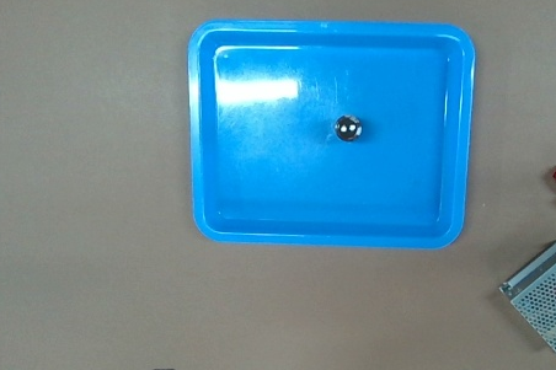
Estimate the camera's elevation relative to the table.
60 centimeters
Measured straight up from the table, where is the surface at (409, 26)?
3 centimeters
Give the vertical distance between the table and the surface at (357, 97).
0 centimeters
